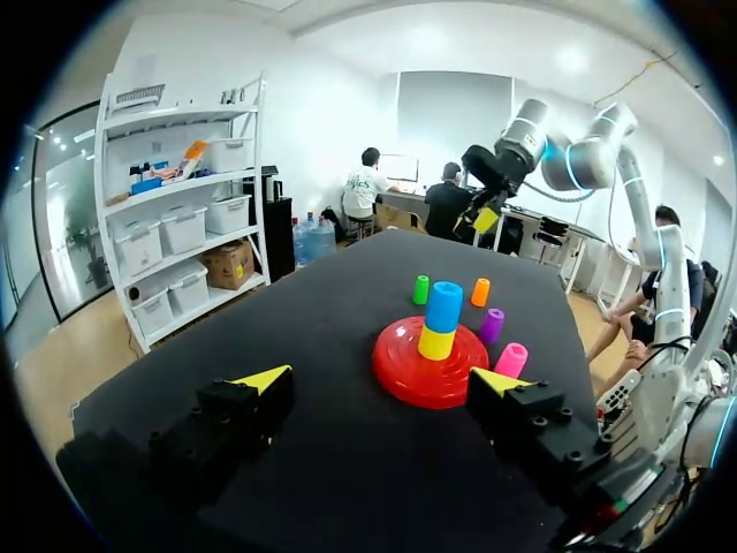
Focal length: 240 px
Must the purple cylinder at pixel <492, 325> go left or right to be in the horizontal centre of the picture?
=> left
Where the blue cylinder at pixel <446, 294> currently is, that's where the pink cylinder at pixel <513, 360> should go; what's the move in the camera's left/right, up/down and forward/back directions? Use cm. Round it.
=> 10 left; 9 up; 0 forward
